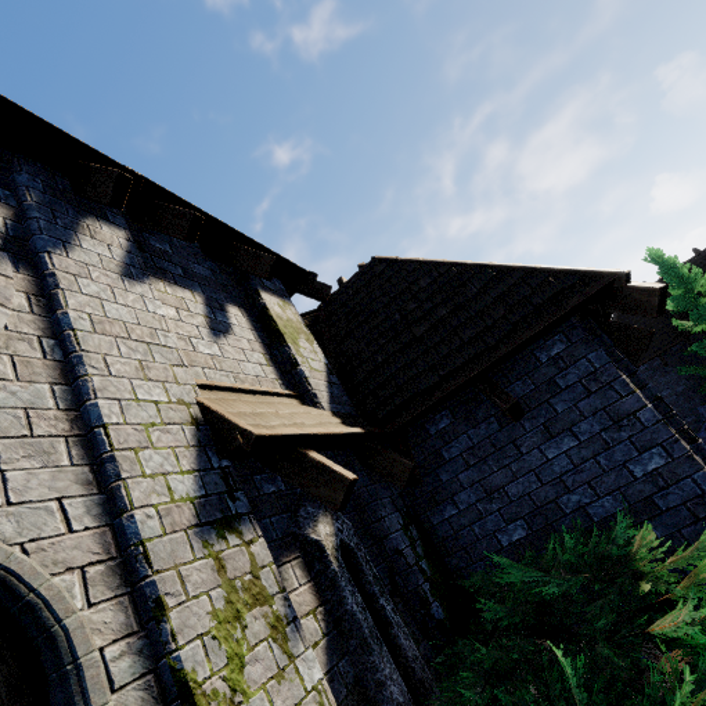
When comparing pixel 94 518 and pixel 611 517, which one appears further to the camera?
pixel 611 517

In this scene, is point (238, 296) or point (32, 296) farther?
point (238, 296)

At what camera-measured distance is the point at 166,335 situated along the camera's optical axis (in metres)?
3.64

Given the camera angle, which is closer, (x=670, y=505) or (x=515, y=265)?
(x=670, y=505)

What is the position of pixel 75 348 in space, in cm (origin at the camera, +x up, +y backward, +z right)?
(3, -278, -182)

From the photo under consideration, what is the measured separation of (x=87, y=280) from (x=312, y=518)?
2683 millimetres

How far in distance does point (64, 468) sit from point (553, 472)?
4790mm

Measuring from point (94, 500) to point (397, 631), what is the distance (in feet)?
9.14

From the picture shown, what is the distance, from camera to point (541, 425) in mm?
5236

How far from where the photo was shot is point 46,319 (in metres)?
2.85

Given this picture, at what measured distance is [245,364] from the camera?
15.9 ft

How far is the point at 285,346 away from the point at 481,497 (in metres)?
3.01

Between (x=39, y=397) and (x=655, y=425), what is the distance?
5.49 m

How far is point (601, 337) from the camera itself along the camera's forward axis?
18.5ft

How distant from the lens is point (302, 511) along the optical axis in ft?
12.8

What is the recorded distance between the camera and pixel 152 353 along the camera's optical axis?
11.0 feet

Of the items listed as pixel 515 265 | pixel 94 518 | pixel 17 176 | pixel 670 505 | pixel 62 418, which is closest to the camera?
pixel 94 518

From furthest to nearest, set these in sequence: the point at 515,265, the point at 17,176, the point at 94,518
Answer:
the point at 515,265 → the point at 17,176 → the point at 94,518

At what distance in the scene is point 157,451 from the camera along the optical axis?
2.77m

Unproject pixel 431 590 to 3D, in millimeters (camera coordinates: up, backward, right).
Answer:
(-2442, -4548, 789)

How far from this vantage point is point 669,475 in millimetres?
4672

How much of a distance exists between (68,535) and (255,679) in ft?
4.14

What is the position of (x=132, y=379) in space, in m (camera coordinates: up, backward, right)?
(-0.19, -2.99, -1.55)
